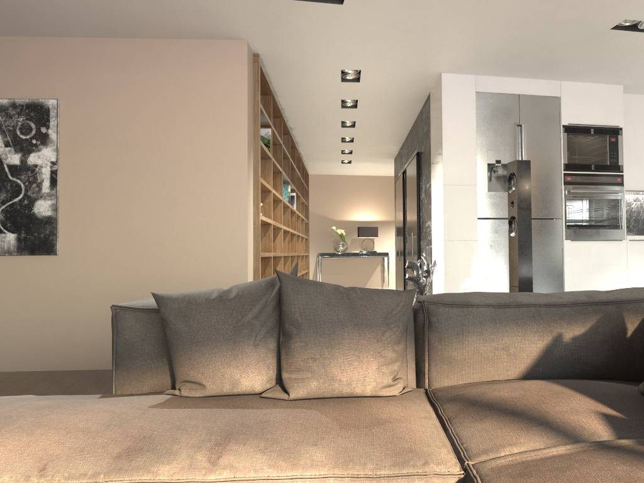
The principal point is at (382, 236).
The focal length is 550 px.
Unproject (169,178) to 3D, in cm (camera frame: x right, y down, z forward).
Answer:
(-162, -44, 420)

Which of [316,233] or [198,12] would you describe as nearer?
[198,12]

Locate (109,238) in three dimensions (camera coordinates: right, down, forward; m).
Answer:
(-2.05, 0.02, 4.15)

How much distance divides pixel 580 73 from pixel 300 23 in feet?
8.80

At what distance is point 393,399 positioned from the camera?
5.48 feet

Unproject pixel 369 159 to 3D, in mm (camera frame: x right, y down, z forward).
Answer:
(-234, -1346, 9725)

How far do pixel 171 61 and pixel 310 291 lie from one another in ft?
10.7

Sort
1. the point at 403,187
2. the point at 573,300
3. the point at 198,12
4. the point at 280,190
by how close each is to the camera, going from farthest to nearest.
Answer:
the point at 403,187, the point at 280,190, the point at 198,12, the point at 573,300

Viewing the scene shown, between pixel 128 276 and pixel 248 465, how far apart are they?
338 centimetres

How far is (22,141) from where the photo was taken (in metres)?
4.11

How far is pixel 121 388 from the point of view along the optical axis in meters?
1.86

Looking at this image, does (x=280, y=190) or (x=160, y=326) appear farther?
(x=280, y=190)

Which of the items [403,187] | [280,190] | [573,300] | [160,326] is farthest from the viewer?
[403,187]

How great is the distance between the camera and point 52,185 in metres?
4.11

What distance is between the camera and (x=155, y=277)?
4.17m

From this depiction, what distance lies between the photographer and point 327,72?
16.6 feet

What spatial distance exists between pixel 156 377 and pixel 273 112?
4.74 metres

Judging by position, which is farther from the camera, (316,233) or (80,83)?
(316,233)

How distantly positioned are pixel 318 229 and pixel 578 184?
272 inches

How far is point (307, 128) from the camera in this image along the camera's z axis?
7.29 meters

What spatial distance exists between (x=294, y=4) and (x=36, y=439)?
3107 mm

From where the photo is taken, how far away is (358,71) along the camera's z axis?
5.08 metres

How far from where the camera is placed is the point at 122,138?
4.18 metres
